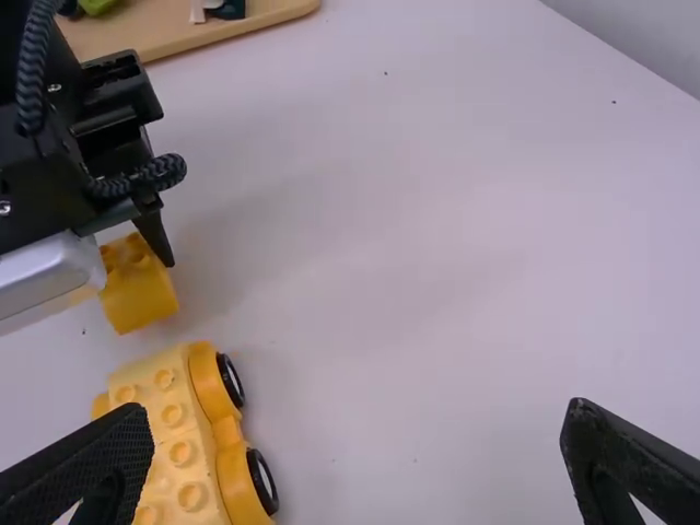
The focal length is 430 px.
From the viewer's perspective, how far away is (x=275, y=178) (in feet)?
0.960

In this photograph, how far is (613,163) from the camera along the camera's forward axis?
28.1cm

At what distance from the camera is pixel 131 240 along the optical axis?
22.1 centimetres

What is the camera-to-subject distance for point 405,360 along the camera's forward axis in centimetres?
21.6

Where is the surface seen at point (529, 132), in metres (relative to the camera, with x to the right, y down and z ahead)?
(0.126, -0.095, 0.302)

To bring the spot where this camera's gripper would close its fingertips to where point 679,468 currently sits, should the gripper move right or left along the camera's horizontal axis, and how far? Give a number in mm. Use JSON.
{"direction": "right", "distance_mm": 48}

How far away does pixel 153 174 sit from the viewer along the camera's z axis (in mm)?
142

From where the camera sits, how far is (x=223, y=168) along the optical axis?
30.1cm

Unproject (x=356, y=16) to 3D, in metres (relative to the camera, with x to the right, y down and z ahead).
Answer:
(0.004, -0.239, 0.406)

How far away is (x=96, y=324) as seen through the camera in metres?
0.238

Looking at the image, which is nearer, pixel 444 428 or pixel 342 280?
pixel 444 428

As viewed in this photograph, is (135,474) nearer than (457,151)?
Yes

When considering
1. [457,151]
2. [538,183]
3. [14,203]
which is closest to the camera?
[14,203]

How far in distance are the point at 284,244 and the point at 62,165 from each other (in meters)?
0.147

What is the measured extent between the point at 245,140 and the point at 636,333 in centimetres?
27.5

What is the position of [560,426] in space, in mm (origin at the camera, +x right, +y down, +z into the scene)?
(95, 72, 194)

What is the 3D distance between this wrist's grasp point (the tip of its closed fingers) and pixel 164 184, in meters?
0.103

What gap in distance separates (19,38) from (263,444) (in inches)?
7.15

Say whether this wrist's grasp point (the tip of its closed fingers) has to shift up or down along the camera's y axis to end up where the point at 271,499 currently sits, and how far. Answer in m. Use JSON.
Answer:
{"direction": "down", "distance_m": 0.058}

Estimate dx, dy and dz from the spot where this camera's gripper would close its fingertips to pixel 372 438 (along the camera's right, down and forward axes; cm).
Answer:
(0.9, 4.3, 10.2)

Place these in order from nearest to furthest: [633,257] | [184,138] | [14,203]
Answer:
[14,203] < [633,257] < [184,138]

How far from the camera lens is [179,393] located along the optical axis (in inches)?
6.80

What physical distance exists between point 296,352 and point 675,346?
0.189m

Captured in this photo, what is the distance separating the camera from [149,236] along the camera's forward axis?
0.678ft

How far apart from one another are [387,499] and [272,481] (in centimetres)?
5.0

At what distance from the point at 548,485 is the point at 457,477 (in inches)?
1.50

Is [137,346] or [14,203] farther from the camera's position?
[137,346]
